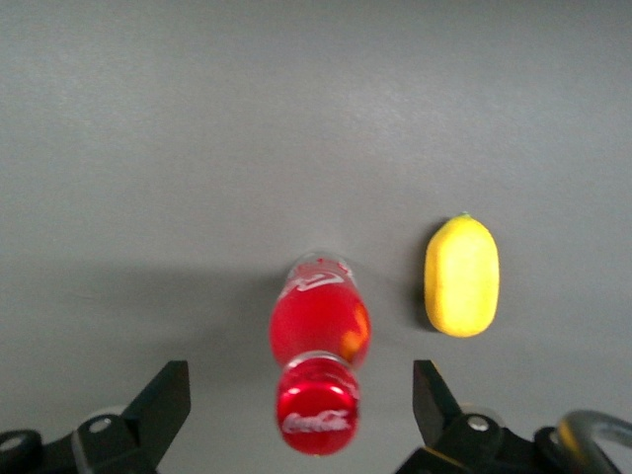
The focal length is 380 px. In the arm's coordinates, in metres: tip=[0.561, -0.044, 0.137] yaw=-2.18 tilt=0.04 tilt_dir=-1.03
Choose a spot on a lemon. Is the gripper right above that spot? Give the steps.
Lemon: pixel (461, 272)
Going straight down, the gripper lands at: (296, 367)
Offset right in the picture ≈ 0.105 m
Offset up in the picture ≈ 0.019 m
Picture right, in the arm's axes = (cos(yaw), sin(yaw)) = (cos(-2.18), sin(-2.18)) = (-0.572, -0.820)
Picture up, in the arm's axes = (-sin(yaw), cos(yaw)) = (0.820, -0.572)
Move = offset right × picture right + offset up × picture up = 0.105 × (-0.572, -0.820) + 0.019 × (0.820, -0.572) = (-0.044, -0.097) m
New position = tip + move = (0.561, -0.044) + (-0.044, -0.097) = (0.517, -0.141) m
Length of the move = √((-0.044)² + (-0.097)²) = 0.107 m
Lined up (within 0.02 m)? 0.107 ≥ 0.02, so no
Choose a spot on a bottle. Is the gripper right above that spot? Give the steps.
Bottle: pixel (319, 321)
Going straight down, the gripper lands at: (296, 367)
Offset right in the picture ≈ 0.009 m
Offset up in the picture ≈ 0.015 m
Picture right, in the arm's axes = (cos(yaw), sin(yaw)) = (cos(-2.18), sin(-2.18)) = (-0.572, -0.820)
Picture up, in the arm's axes = (-sin(yaw), cos(yaw)) = (0.820, -0.572)
Move = offset right × picture right + offset up × picture up = 0.009 × (-0.572, -0.820) + 0.015 × (0.820, -0.572) = (0.007, -0.016) m
New position = tip + move = (0.561, -0.044) + (0.007, -0.016) = (0.568, -0.060) m
Length of the move = √(0.007² + (-0.016)²) = 0.017 m
Lined up (within 0.02 m)? 0.017 < 0.02, so yes
